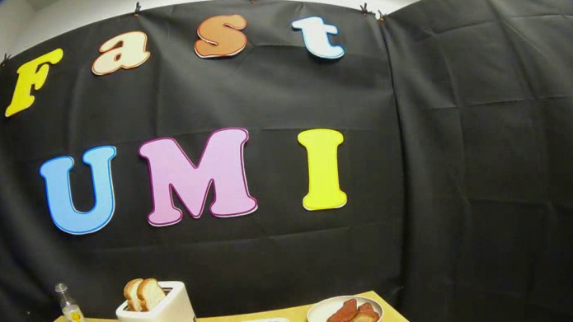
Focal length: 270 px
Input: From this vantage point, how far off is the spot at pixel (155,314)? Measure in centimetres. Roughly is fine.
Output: 42
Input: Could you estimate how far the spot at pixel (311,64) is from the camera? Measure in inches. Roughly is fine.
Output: 41
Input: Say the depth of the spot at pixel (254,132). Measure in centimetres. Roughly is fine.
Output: 89
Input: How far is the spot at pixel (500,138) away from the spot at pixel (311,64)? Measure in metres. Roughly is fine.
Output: 0.80
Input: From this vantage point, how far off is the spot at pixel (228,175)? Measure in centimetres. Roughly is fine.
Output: 84
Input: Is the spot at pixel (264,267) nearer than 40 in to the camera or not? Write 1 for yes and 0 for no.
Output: 1
